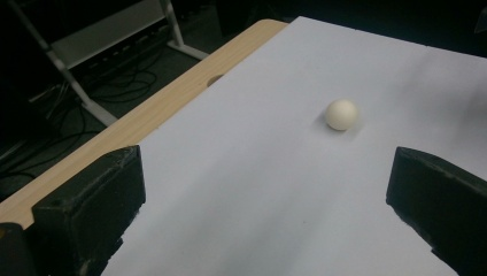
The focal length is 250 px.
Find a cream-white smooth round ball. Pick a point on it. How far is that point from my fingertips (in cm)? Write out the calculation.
Where the fingertips would meet: pixel (264, 154), depth ≈ 11.4 cm
Cream-white smooth round ball: pixel (342, 110), depth ≈ 30.9 cm
Forward = object depth - fingertip depth = 30.9 - 11.4 = 19.5 cm
Right of the fingertips ≈ 11.3 cm
Down from the fingertips ≈ -4.1 cm
Straight-line distance = sqrt(forward^2 + right^2 + down^2) = sqrt(19.5^2 + 11.3^2 + (-4.1)^2) = 22.9 cm
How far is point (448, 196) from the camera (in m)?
0.07
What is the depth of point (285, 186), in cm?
29.1
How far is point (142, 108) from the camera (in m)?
0.44
